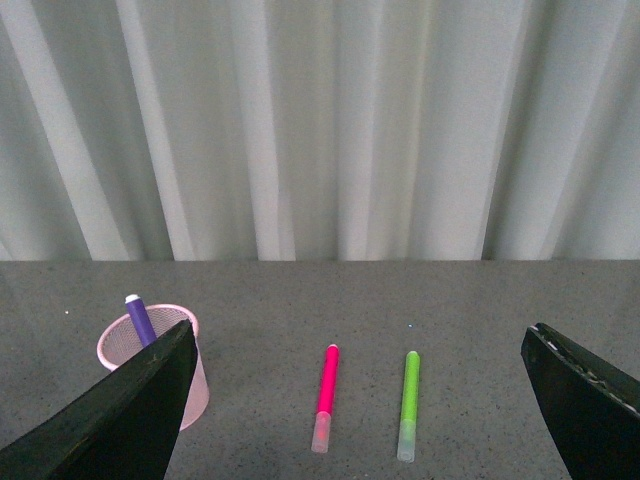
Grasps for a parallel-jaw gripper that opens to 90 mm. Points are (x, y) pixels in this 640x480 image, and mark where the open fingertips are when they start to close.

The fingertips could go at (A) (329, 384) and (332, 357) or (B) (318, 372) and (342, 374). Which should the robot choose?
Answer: B

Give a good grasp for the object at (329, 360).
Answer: [[310, 393], [344, 396]]

